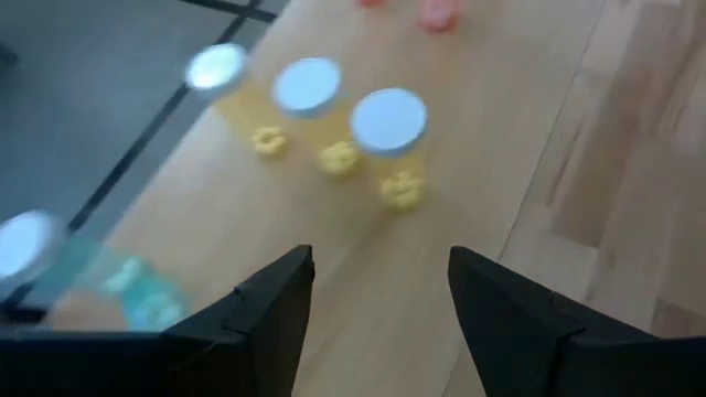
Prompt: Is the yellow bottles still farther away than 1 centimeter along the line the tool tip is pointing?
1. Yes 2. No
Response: 1

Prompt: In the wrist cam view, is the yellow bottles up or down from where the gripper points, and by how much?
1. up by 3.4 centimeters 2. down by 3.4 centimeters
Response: 1

